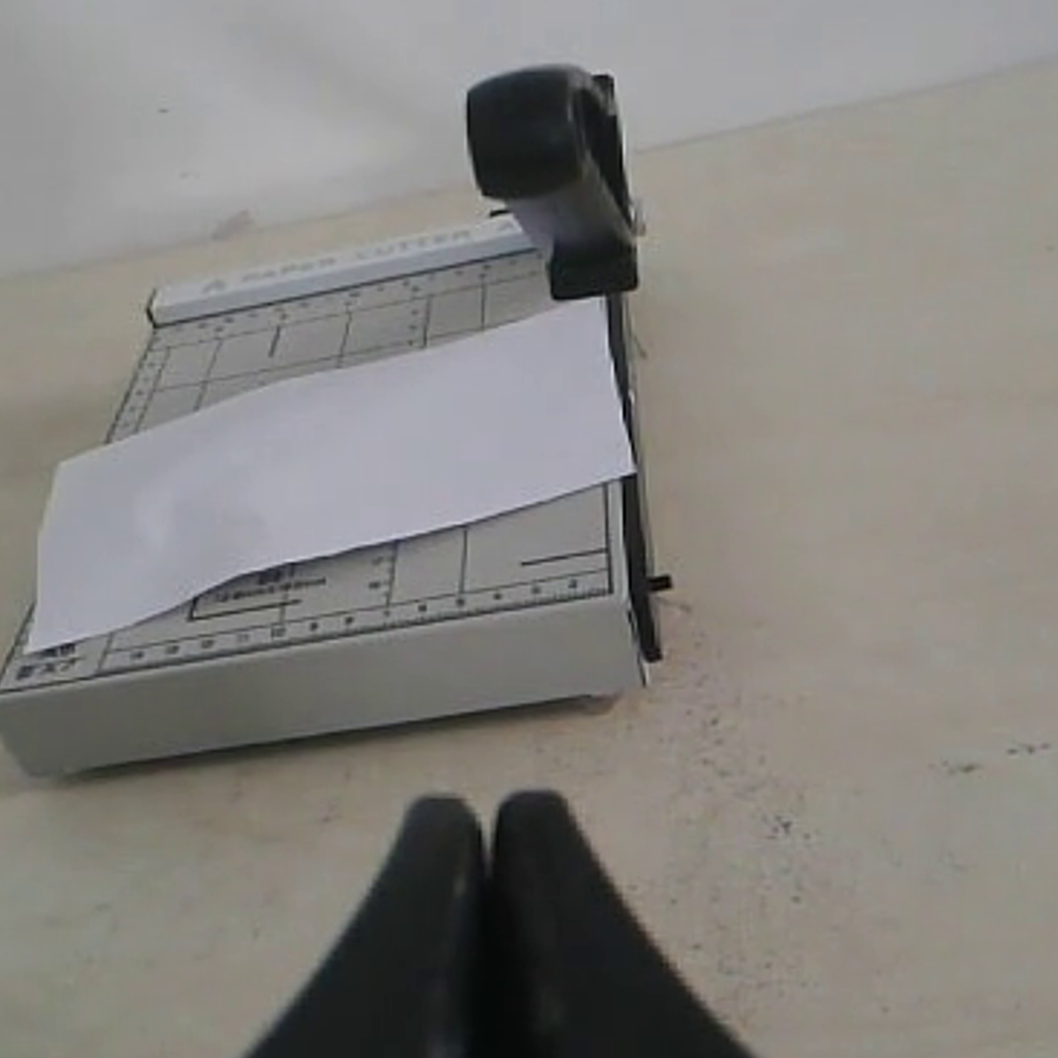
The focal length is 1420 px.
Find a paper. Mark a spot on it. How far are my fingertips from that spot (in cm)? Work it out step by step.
Where the fingertips would meet: at (488, 895), depth ≈ 12.0 cm
Paper: at (330, 462), depth ≈ 43.4 cm
Ahead = object depth - fingertip depth = 43.4 - 12.0 = 31.4 cm
Right of the fingertips ≈ -5.0 cm
Down from the fingertips ≈ -4.9 cm
Total distance = sqrt(ahead^2 + right^2 + down^2) = sqrt(31.4^2 + (-5.0)^2 + (-4.9)^2) = 32.2 cm
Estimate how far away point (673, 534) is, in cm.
43.1
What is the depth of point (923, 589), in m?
0.385
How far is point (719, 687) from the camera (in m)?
0.376
